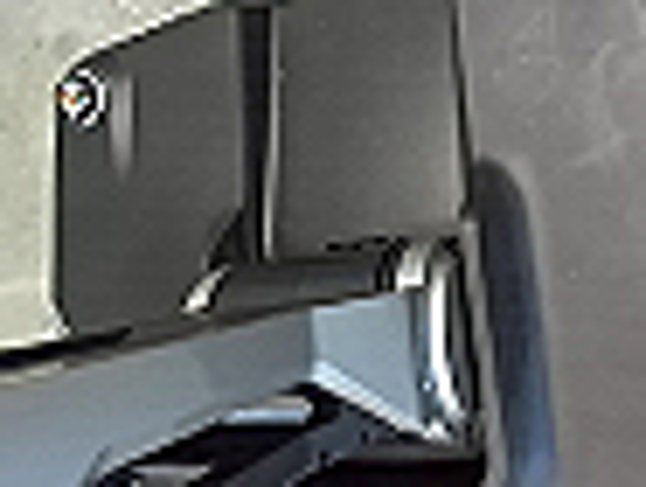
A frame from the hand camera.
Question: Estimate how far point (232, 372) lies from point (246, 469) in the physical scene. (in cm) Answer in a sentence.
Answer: The Euclidean distance from point (246, 469) to point (232, 372) measures 4.1 cm.

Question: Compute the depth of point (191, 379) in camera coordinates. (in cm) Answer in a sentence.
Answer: The camera sees point (191, 379) at a depth of 21.8 cm.

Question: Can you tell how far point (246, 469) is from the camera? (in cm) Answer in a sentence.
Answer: From the lens, point (246, 469) is about 24.7 cm away.

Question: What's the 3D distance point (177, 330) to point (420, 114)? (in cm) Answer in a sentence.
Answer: As the crow flies, point (177, 330) to point (420, 114) is 29.9 cm.

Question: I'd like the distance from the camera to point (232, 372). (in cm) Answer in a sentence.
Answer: Point (232, 372) sits 23.5 cm from the camera.

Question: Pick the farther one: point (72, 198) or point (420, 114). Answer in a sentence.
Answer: Checking point (72, 198) against point (420, 114), the farther from the camera turns out to be point (72, 198).

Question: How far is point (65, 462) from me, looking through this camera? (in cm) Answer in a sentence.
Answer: The distance from the camera to point (65, 462) is 18.3 cm.

